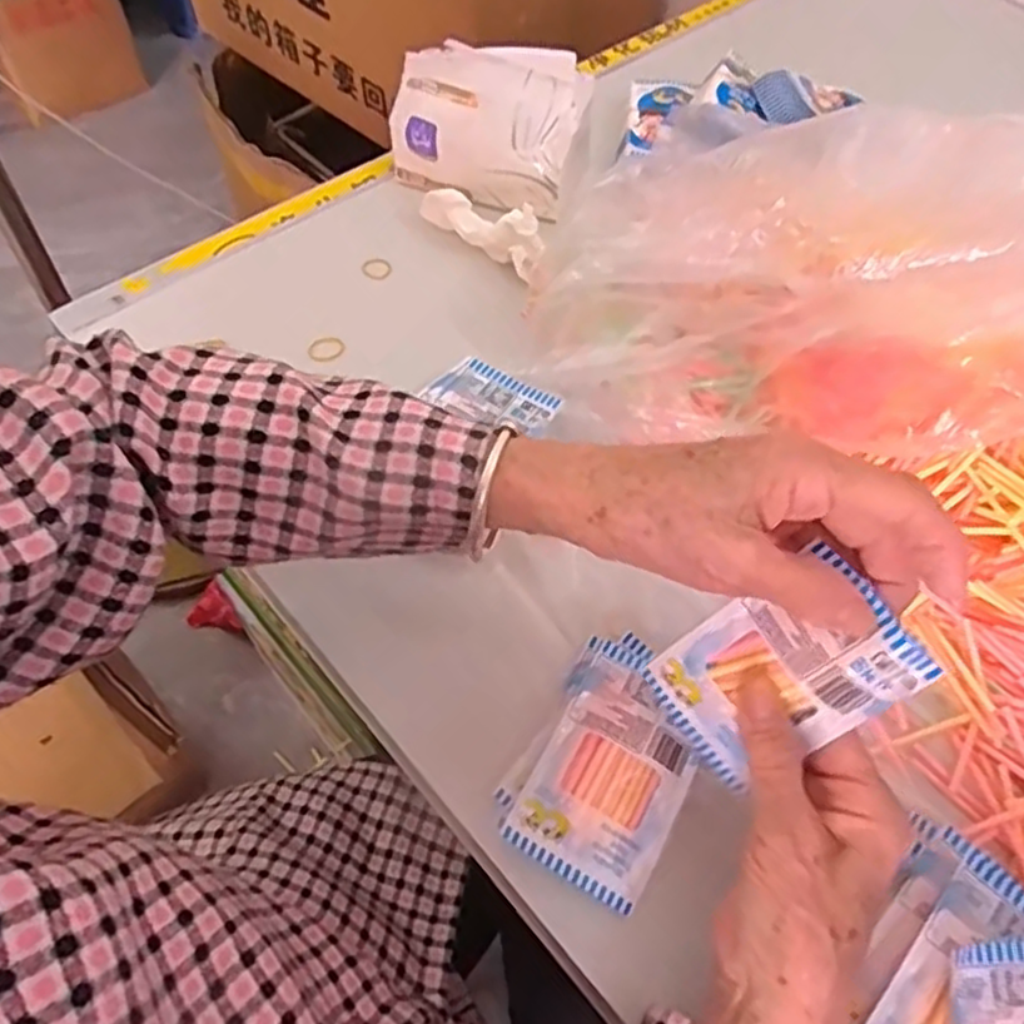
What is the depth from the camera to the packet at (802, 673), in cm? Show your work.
Edges: (692, 747), (886, 603)
Physical size across the view ≈ 9.5 cm
Size in pixels = √((886 − 692)² + (747 − 603)²) = 242 px
Focal length ≈ 810 px
Distance from the camera = focal length × physical size ÷ size in pixels = 810 × 9.5 ÷ 242 = 31.8 cm
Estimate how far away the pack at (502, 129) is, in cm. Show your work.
Edges: (395, 97), (572, 145)
Physical size across the view ≈ 13.1 cm
Size in pixels = √((572 − 395)² + (145 − 97)²) = 183 px
Distance from the camera = focal length × physical size ÷ size in pixels = 810 × 13.1 ÷ 183 = 58.0 cm
